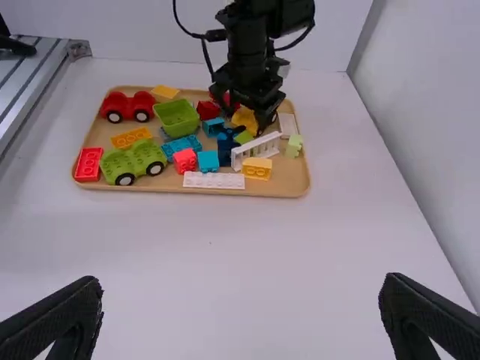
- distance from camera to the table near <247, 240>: 41.7 cm
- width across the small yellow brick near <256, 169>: 4.8 cm
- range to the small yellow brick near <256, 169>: 47.5 cm
